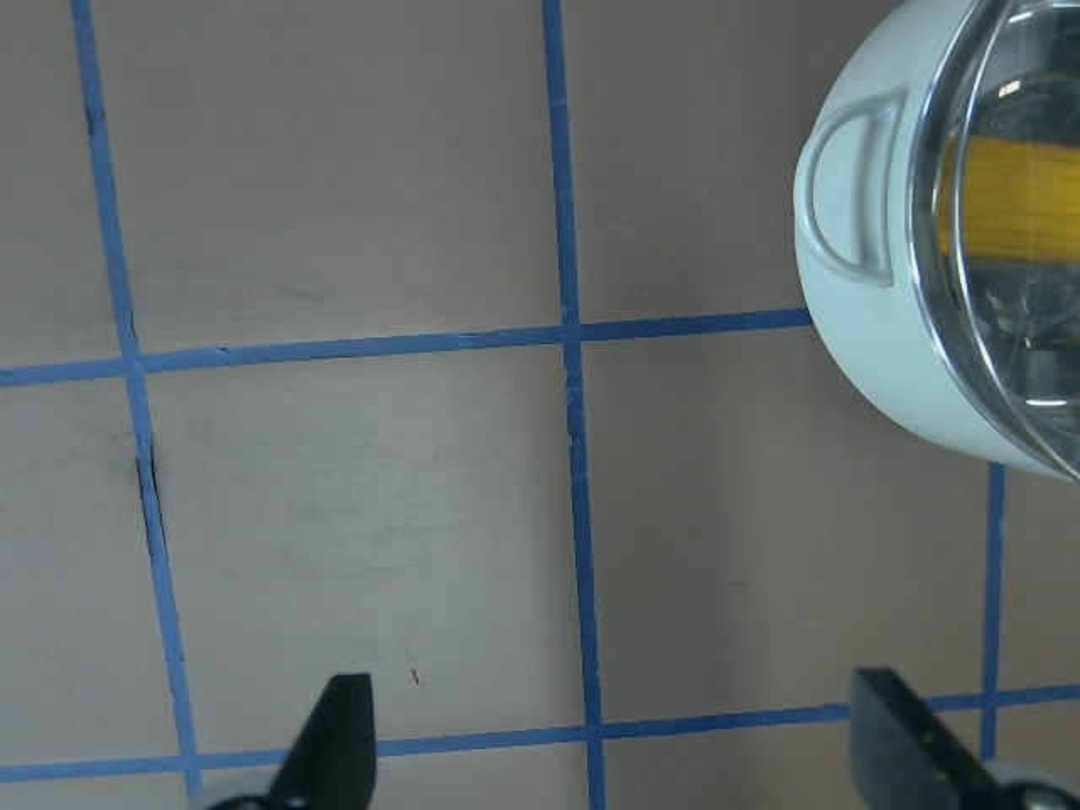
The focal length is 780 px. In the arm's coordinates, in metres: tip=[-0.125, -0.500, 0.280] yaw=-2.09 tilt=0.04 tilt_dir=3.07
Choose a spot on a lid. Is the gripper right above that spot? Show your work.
Lid: at (996, 161)
Where the gripper would land: (558, 439)
Offset right in the picture: about 0.183 m
Offset up in the picture: about 0.135 m
Picture right, in the arm's axes = (cos(yaw), sin(yaw)) = (cos(-2.09), sin(-2.09)) = (-0.496, -0.868)
Picture up, in the arm's axes = (-sin(yaw), cos(yaw)) = (0.868, -0.496)
Move = offset right * picture right + offset up * picture up = 0.183 * (-0.496, -0.868) + 0.135 * (0.868, -0.496) = (0.026, -0.226) m
New position = tip + move = (-0.125, -0.500) + (0.026, -0.226) = (-0.099, -0.726) m
Distance to move = sqrt(0.026^2 + (-0.226)^2) = 0.227 m
Lined up (within 0.02 m)? 0.227 >= 0.02, so no
